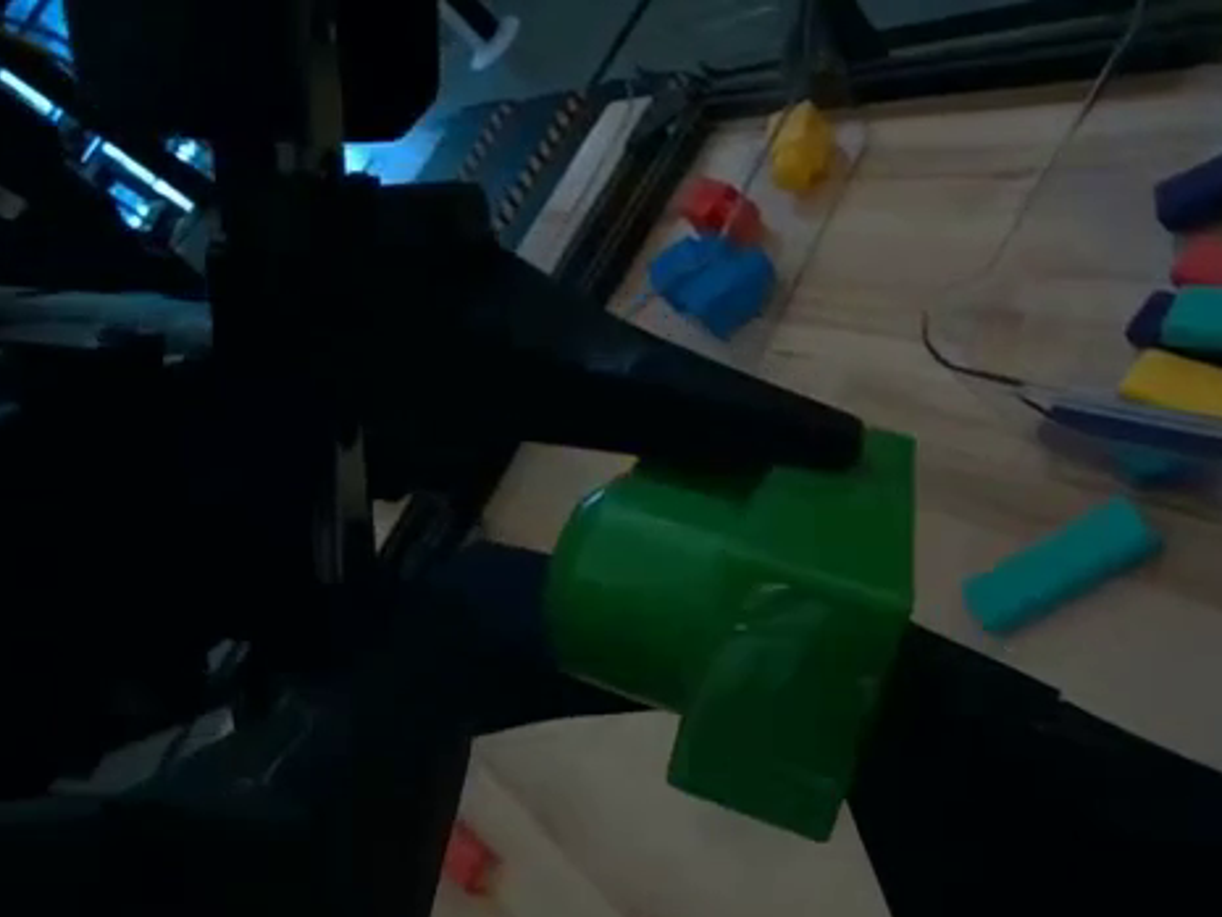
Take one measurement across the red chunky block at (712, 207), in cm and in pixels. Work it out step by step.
Physical span ≈ 6.3 cm
Opposite edges: (681, 197), (761, 223)
Span in pixels = √((761 − 681)² + (223 − 197)²) = 84 px
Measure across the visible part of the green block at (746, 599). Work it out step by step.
Physical span ≈ 3.8 cm
Opposite edges: (563, 536), (893, 650)
Span in pixels = √((893 − 563)² + (650 − 536)²) = 349 px
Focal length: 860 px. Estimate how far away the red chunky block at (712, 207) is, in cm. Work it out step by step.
Distance = focal length × physical span ÷ span in pixels = 860 × 6.3 ÷ 84 = 64.5 cm
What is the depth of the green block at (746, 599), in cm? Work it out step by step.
Distance = focal length × physical span ÷ span in pixels = 860 × 3.8 ÷ 349 = 9.4 cm
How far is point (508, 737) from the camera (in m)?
0.54
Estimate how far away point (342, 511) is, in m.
0.14
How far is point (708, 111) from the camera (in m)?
0.72
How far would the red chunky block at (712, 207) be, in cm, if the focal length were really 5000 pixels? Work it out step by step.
Distance = focal length × physical span ÷ span in pixels = 5000 × 6.3 ÷ 84 = 375.0 cm
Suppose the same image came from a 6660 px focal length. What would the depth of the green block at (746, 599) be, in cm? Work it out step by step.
Distance = focal length × physical span ÷ span in pixels = 6660 × 3.8 ÷ 349 = 72.5 cm
